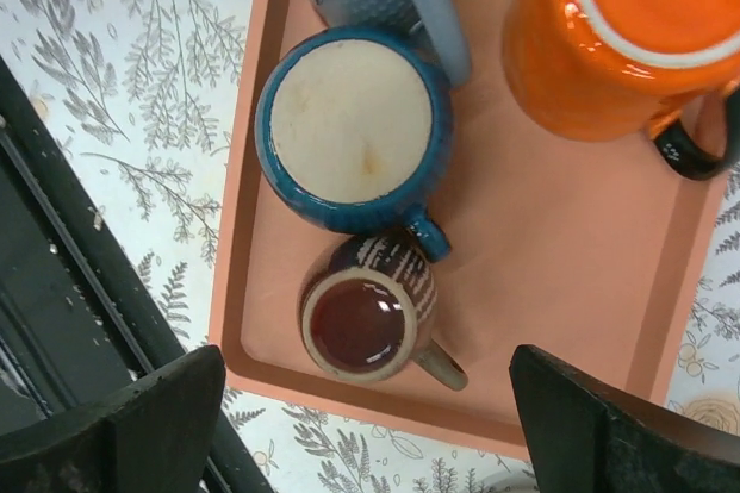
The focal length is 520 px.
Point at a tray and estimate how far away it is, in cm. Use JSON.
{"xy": [577, 225], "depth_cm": 26.1}
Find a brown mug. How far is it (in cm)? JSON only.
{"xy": [370, 294], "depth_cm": 18.5}
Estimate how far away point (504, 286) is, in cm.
26.8
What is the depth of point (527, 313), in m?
0.269
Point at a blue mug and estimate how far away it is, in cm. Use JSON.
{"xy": [355, 125], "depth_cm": 19.9}
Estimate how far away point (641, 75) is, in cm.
17.0
